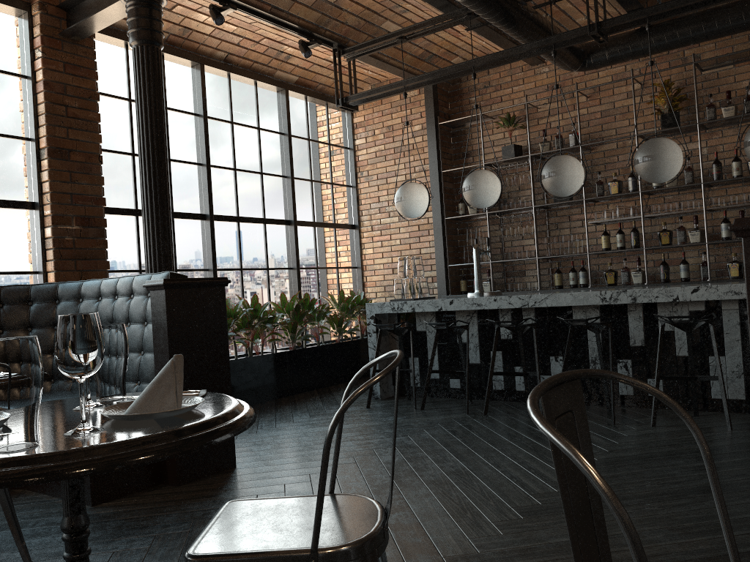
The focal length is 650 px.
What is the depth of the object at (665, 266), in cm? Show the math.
Opposite edges: (663, 252), (665, 283)
Real size ≈ 30.5 cm
Size in the image = sqrt((665 - 663)^2 + (283 - 252)^2) = 31 px
Depth = focal length * real size / size in the image = 650 * 30.5 / 31 = 639.5 cm
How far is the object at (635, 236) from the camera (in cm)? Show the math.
Opposite edges: (634, 221), (635, 248)
Real size ≈ 28.4 cm
Size in the image = sqrt((635 - 634)^2 + (248 - 221)^2) = 27 px
Depth = focal length * real size / size in the image = 650 * 28.4 / 27 = 683.7 cm
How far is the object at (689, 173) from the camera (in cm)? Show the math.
Opposite edges: (687, 159), (690, 184)
Real size ≈ 25.4 cm
Size in the image = sqrt((690 - 687)^2 + (184 - 159)^2) = 25 px
Depth = focal length * real size / size in the image = 650 * 25.4 / 25 = 660.4 cm
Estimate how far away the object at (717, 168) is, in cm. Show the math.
Opposite edges: (716, 151), (718, 180)
Real size ≈ 28.5 cm
Size in the image = sqrt((718 - 716)^2 + (180 - 151)^2) = 29 px
Depth = focal length * real size / size in the image = 650 * 28.5 / 29 = 638.8 cm
